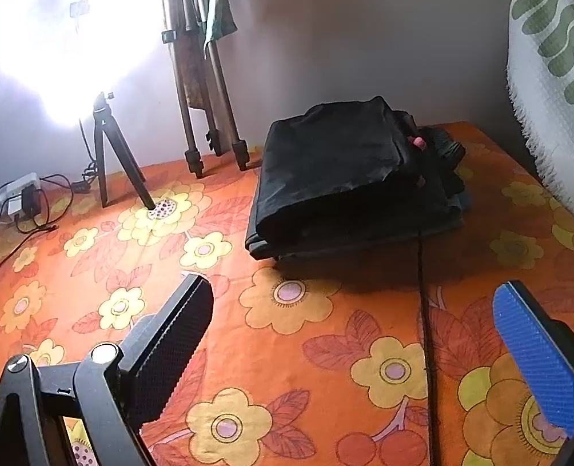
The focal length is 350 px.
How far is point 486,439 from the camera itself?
19.8 cm

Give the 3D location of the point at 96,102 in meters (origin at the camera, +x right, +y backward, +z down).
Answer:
(-0.311, -0.475, -0.191)

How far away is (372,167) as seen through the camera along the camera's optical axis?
1.119ft

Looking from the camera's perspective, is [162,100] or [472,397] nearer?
[472,397]

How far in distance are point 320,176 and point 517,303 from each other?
0.291 m

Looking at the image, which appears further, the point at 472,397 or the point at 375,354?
the point at 375,354

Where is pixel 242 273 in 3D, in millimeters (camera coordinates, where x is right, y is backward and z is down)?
(-51, -400, 46)

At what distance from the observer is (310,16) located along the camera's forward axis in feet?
1.674

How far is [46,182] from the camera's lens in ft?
2.334

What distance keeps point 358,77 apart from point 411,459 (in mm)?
578

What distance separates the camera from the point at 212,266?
0.417 meters

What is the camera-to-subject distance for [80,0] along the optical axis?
425 mm

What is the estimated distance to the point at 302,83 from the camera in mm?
586

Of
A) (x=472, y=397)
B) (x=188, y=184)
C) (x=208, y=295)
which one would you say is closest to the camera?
(x=208, y=295)

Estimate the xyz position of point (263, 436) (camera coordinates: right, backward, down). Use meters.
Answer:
(-0.025, -0.246, 0.161)

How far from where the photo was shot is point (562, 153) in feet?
1.289

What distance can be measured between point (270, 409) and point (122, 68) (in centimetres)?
61.0

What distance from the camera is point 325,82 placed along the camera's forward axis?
582 mm

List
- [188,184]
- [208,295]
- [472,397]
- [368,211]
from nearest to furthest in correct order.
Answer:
[208,295]
[472,397]
[368,211]
[188,184]

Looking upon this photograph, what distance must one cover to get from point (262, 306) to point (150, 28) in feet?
1.648

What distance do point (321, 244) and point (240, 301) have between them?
0.343 feet

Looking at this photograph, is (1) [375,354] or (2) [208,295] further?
(1) [375,354]

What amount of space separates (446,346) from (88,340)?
374 mm
